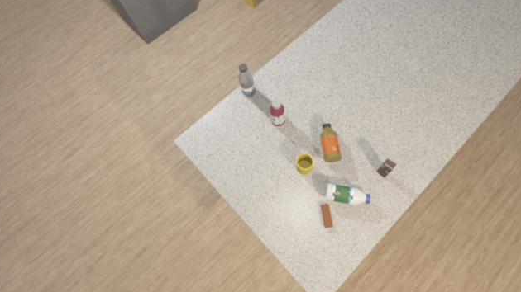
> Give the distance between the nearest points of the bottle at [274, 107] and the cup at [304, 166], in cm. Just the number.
15.1
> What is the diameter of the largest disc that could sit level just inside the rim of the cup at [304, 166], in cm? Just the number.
4.9
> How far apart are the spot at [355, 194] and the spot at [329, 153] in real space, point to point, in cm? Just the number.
15.2
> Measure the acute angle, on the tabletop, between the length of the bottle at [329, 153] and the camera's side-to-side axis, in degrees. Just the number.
86
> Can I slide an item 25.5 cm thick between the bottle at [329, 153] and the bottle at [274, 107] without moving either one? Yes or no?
No
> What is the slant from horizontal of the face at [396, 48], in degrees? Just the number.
0
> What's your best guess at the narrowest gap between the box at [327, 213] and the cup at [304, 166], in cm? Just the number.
11.0
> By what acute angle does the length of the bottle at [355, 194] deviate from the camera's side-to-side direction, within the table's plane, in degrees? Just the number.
12
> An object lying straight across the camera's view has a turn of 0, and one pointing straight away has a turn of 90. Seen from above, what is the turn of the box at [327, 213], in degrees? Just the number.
84
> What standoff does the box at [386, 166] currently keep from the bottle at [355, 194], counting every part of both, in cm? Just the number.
8.5
